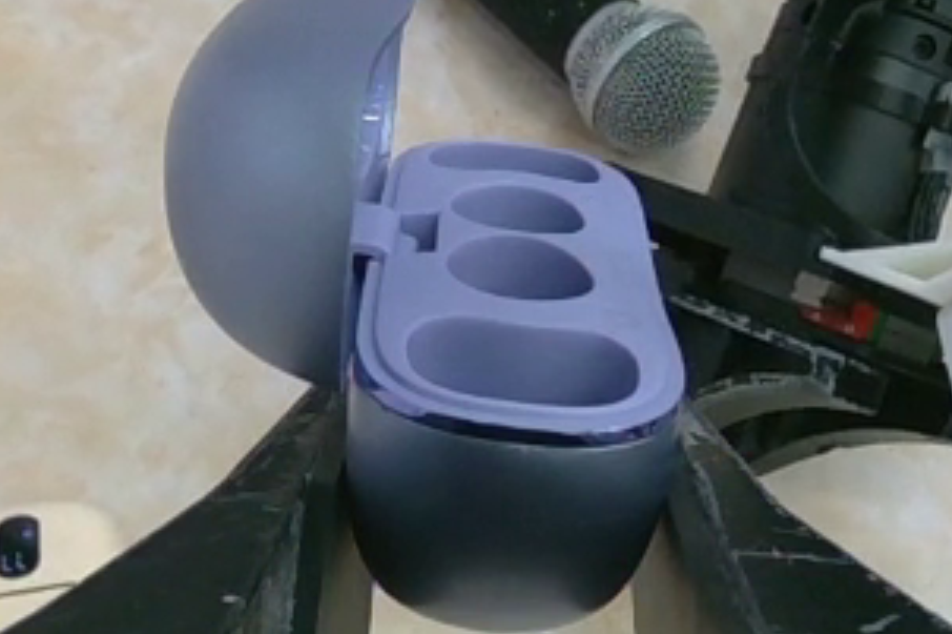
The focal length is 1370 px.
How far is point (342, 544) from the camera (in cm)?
9.8
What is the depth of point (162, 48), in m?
0.510
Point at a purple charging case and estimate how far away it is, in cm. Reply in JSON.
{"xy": [433, 279], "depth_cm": 11.5}
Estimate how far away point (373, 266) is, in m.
0.118
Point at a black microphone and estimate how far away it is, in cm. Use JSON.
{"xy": [628, 52], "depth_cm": 45.8}
